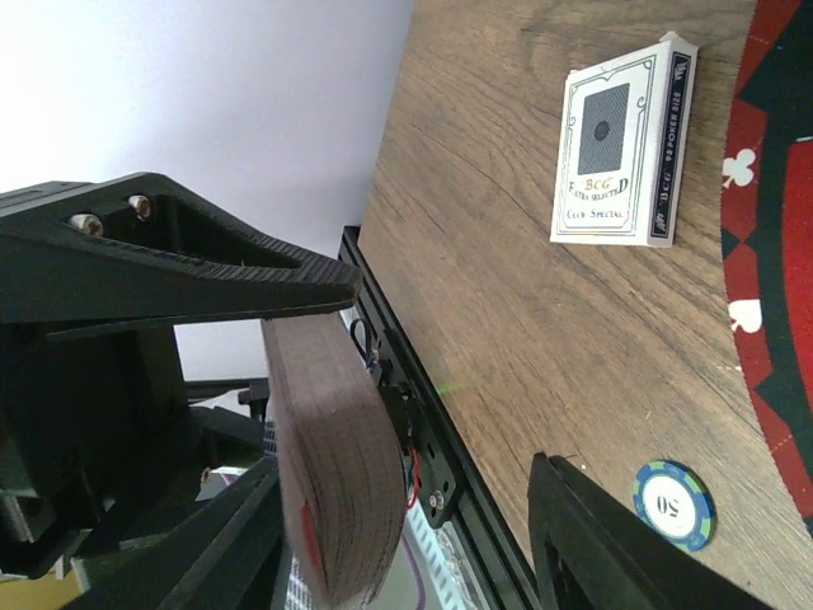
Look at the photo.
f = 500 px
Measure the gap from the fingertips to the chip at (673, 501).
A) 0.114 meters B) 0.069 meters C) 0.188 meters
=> C
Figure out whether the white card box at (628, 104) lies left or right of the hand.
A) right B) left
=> A
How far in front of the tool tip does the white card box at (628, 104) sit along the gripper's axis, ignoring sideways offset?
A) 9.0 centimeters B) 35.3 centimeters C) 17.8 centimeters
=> C
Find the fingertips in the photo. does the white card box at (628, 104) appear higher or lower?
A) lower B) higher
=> B
